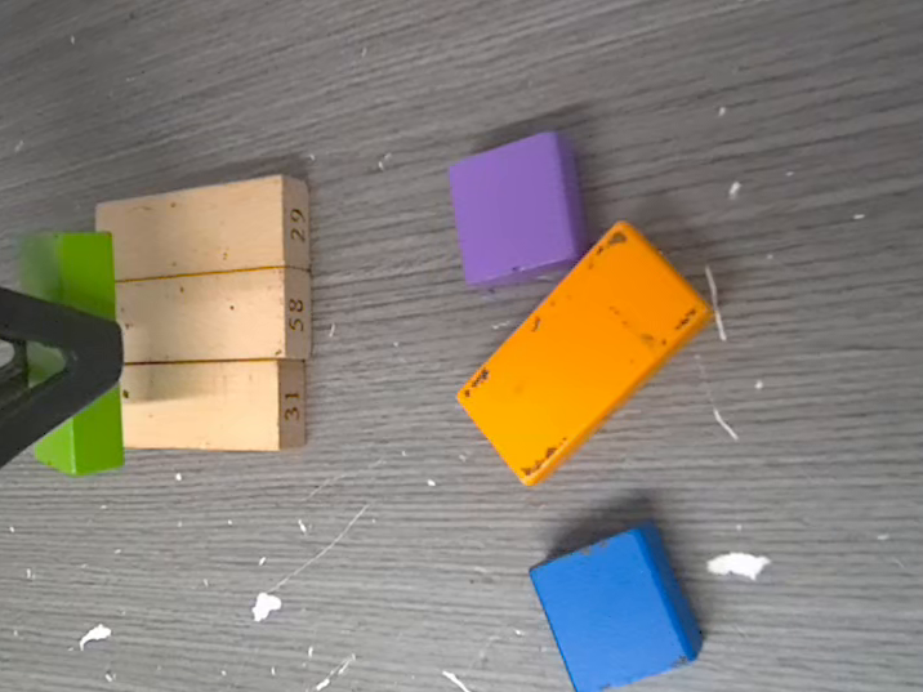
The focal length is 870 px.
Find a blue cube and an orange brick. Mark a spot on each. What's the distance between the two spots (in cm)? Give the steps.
Blue cube: at (615, 611), depth ~ 20.0 cm
Orange brick: at (580, 353), depth ~ 20.5 cm
Offset in the image plane ~ 5.6 cm
Depth offset = 20.5 - 20.0 = 0.5 cm
Total distance = sqrt(offset in the image plane**2 + depth offset**2) = sqrt(5.6**2 + 0.5**2) = 5.6 cm
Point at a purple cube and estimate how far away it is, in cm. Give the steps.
Location: (516, 208)
Edges: (503, 146), (532, 273)
Size in pixels = sqrt((532 - 503)**2 + (273 - 146)**2) = 130 px
Physical size ~ 3.1 cm
Depth = focal length * physical size / size in pixels = 870 * 3.1 / 130 = 20.7 cm
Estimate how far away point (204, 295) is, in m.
0.262
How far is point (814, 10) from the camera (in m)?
0.195
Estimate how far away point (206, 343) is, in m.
0.261
